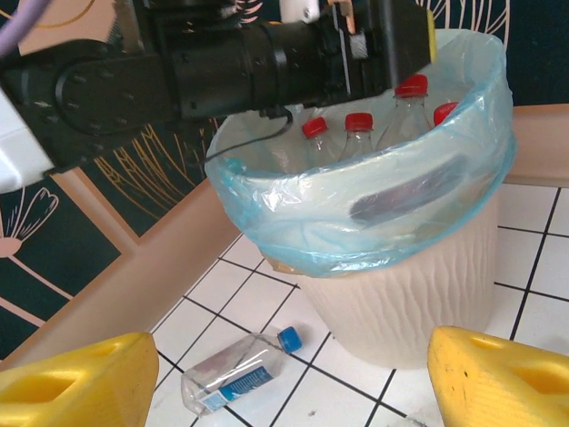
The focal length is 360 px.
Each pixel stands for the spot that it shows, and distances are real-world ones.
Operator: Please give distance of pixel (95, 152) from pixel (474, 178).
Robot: about 237 millimeters
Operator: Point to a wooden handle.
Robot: no wooden handle visible
